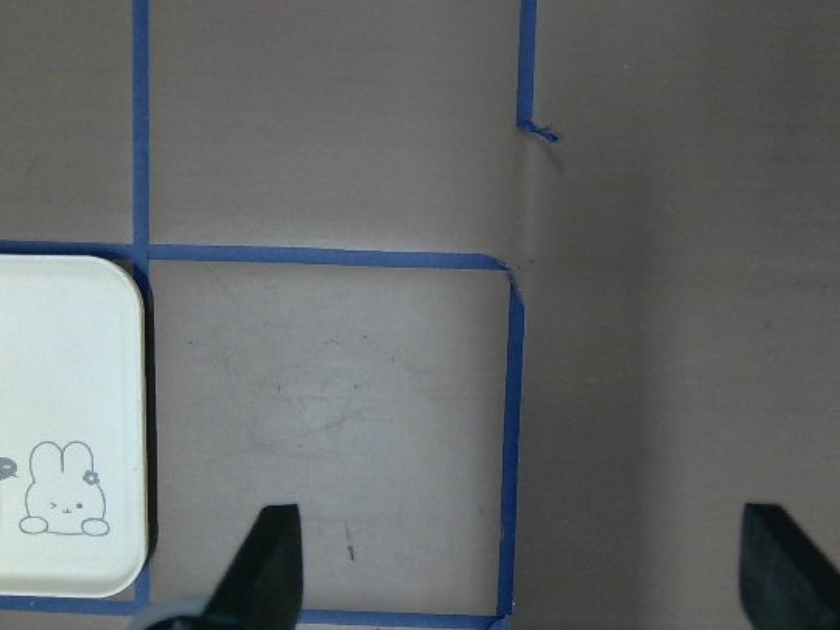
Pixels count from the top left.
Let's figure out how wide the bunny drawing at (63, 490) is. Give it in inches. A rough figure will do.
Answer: 2
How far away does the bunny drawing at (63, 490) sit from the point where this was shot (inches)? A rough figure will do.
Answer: 19
